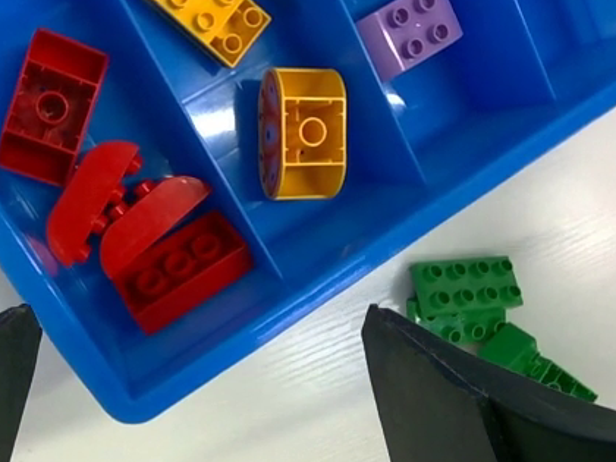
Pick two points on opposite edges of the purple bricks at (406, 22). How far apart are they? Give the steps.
Actual size ≈ 3.2 cm
Edge pixels: (394, 0), (427, 58)
Apparent size = √((427 − 394)² + (58 − 0)²) = 67 px
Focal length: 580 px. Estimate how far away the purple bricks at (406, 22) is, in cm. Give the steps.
Depth = focal length × actual size / apparent size = 580 × 3.2 / 67 = 27.7 cm
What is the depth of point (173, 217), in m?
0.266
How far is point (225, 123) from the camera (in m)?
0.298
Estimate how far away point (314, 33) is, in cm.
27.6
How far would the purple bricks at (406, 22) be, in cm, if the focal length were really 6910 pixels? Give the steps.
Depth = focal length × actual size / apparent size = 6910 × 3.2 / 67 = 330.0 cm
